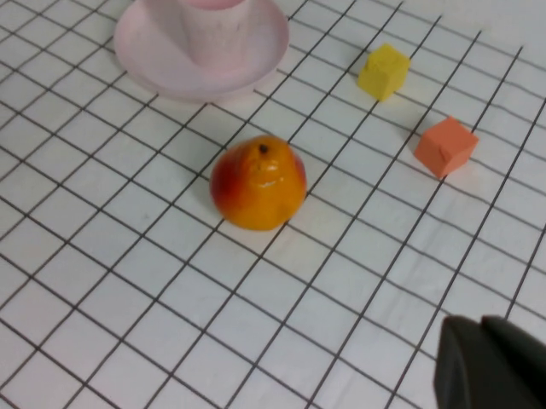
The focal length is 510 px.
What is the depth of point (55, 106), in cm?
52.9
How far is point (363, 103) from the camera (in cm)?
53.8
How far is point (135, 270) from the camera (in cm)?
43.8
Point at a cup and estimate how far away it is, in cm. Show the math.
Position in the image: (211, 25)
Edge pixels: (186, 36), (248, 36)
Size in the image = 248 − 186 = 62 px
Physical size ≈ 6.3 cm
Distance from the camera = focal length × physical size ÷ size in the image = 510 × 6.3 ÷ 62 = 51.8 cm
